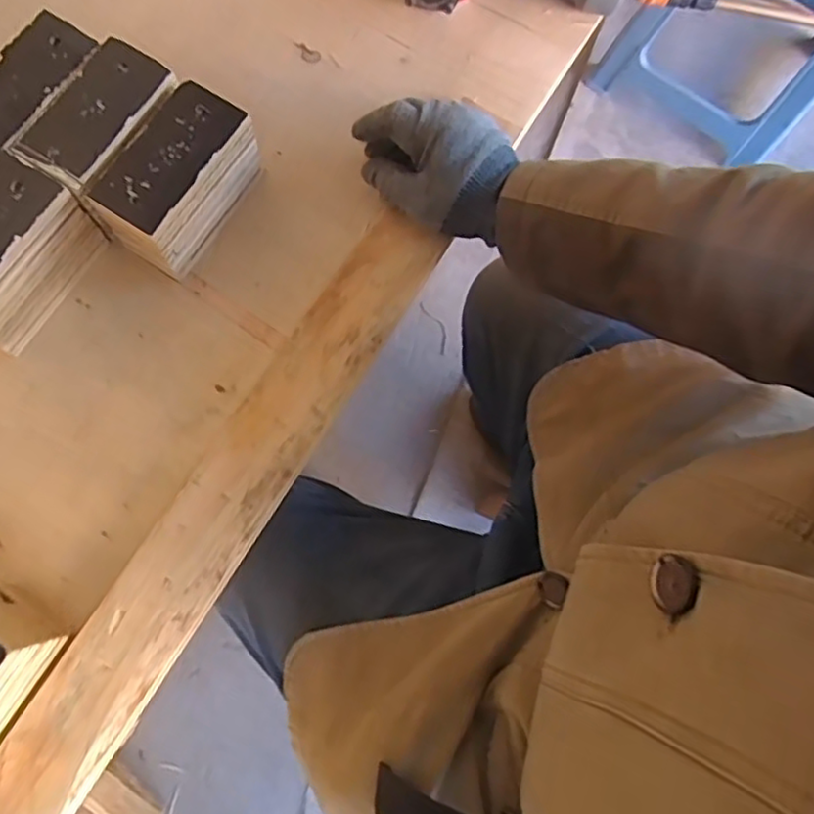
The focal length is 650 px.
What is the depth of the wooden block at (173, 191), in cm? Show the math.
Edge pixels: (238, 107), (130, 250)
Actual span ≈ 13.8 cm
Span in the image = √((238 - 130)² + (250 - 107)²) = 179 px
Distance = focal length · actual span / span in the image = 650 · 13.8 / 179 = 50.1 cm
